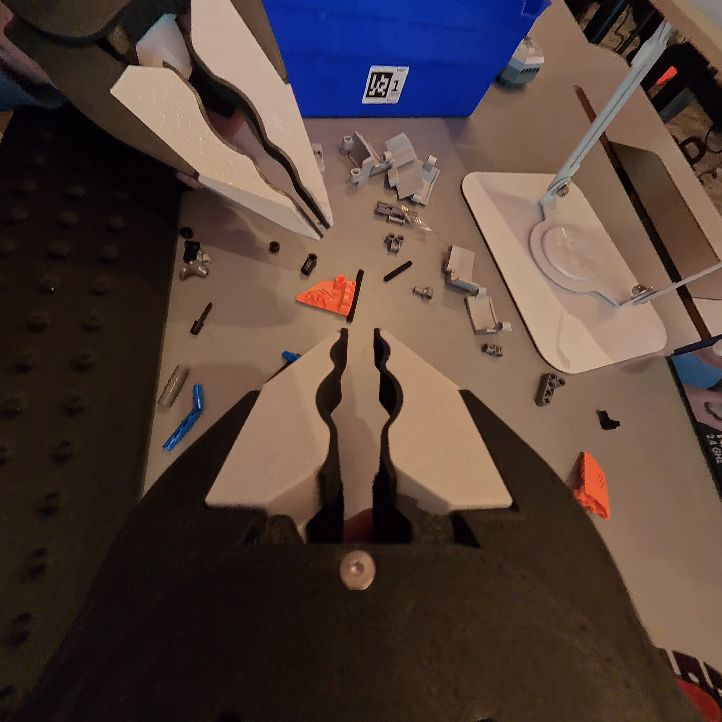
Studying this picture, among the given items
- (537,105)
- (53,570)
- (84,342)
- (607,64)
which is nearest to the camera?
(53,570)

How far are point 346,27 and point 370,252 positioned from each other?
0.164 meters

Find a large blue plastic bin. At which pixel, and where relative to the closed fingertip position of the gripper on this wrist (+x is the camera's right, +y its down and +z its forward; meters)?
[390, 47], offset (0.024, -0.246, 0.099)

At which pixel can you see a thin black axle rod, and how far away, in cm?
(357, 292), 22.7 cm

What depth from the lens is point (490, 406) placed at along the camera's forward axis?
0.745 feet

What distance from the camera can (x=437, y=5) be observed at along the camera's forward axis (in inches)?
9.21

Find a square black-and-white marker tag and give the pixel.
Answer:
(384, 84)

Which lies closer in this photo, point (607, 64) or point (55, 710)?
point (55, 710)

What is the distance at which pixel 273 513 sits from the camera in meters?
0.062

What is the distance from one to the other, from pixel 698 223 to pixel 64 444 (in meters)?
0.684

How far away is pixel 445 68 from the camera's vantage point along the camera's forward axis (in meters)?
0.287

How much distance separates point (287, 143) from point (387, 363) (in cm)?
12.5

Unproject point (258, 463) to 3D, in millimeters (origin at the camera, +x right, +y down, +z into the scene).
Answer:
(-24, 24, 71)

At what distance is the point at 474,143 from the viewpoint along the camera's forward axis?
34.1cm

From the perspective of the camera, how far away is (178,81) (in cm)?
13.0

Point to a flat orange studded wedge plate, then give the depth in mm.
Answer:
(328, 297), 220 mm

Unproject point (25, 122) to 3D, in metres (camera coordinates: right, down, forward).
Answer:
(-0.210, -0.149, 0.189)

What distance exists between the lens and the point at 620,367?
27.5 centimetres

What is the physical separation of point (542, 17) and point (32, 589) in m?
0.918

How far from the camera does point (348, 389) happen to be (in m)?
0.204

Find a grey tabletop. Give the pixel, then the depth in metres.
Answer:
[519,417], 0.230 metres

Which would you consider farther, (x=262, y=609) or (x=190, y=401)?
(x=190, y=401)
